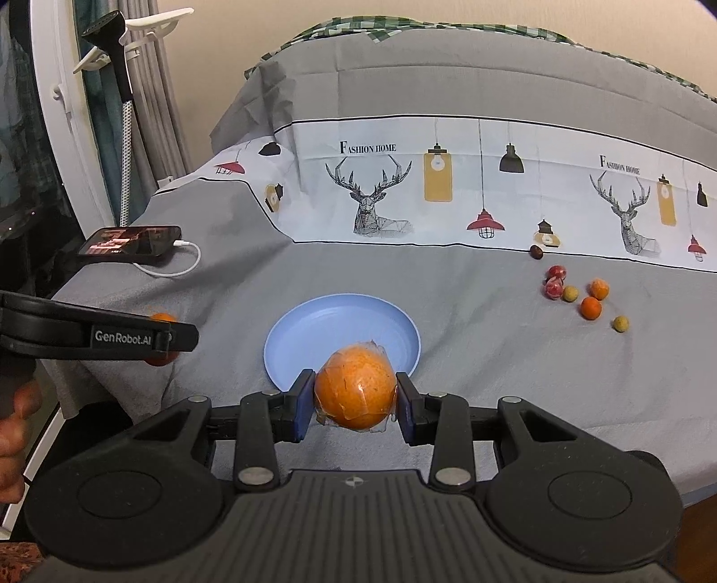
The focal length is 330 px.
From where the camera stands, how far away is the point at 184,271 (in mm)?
384

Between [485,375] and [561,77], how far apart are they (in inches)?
28.58

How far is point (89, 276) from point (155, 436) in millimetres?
425

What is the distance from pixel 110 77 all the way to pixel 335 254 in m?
0.853

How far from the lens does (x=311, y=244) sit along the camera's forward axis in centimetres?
68.3

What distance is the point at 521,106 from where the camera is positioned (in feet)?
1.981

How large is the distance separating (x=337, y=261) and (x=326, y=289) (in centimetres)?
8.7

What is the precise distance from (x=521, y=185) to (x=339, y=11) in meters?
0.692

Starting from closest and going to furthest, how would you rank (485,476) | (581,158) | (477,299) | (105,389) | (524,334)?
(485,476) → (105,389) → (524,334) → (477,299) → (581,158)

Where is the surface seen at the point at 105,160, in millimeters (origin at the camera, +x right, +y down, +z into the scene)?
(-785, -440, 770)

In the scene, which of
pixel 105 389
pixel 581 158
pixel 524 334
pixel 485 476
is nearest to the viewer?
pixel 485 476

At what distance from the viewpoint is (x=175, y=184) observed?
23.02 inches

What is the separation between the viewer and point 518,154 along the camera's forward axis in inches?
25.14

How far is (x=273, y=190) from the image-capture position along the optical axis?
26.45 inches

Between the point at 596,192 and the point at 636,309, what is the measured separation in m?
0.320

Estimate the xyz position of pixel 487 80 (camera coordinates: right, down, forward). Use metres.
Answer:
(0.303, -0.504, 0.602)

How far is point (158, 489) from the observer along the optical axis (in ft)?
0.155

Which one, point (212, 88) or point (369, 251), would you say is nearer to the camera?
point (369, 251)

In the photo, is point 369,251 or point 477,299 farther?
point 369,251

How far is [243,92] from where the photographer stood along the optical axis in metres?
0.748

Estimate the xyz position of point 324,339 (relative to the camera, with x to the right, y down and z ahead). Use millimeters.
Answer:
(-43, 54, 465)

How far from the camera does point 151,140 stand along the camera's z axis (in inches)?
30.62

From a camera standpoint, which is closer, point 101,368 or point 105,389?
point 101,368
